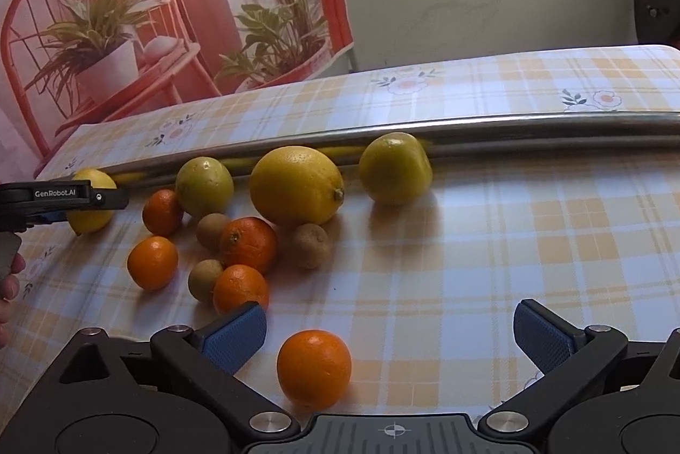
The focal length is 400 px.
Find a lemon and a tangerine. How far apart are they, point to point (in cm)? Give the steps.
Lemon: at (295, 186), depth ≈ 23.7 cm
Tangerine: at (314, 361), depth ≈ 16.9 cm
Gap across the image ≈ 8.5 cm
Depth gap = 23.7 - 16.9 = 6.8 cm
Total distance = √(gap across the image² + depth gap²) = √(8.5² + 6.8²) = 10.9 cm
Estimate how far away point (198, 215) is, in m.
0.28
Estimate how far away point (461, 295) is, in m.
0.21
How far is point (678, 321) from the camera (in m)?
0.17
